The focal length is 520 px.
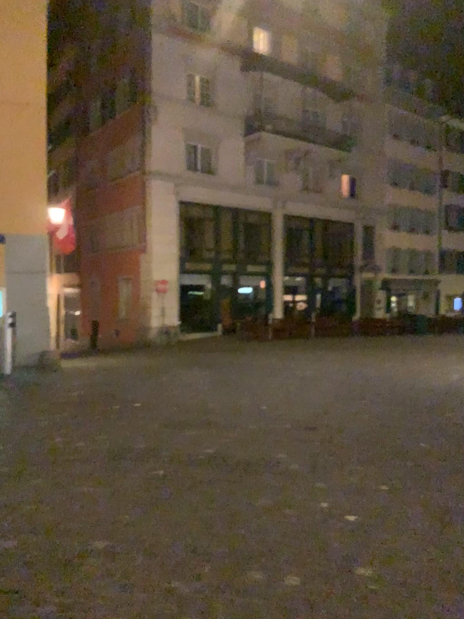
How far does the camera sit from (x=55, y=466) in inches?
181

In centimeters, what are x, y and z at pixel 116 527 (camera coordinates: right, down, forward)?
(-77, 150, 347)

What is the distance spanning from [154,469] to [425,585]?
242 cm

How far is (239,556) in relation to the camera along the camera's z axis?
3115 millimetres

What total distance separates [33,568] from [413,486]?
2.87 metres

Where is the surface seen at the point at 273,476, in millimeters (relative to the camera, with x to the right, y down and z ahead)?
(355, 1463, 4387)

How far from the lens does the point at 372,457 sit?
4.82 metres

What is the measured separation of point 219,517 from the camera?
3611 mm

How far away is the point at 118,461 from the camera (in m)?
4.72

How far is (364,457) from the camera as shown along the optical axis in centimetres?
482

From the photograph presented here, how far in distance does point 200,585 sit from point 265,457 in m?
2.08

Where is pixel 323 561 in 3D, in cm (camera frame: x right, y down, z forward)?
(55, 153, 309)

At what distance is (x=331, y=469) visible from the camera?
455 centimetres

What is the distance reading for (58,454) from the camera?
193 inches

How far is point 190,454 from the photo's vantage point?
4.89 meters
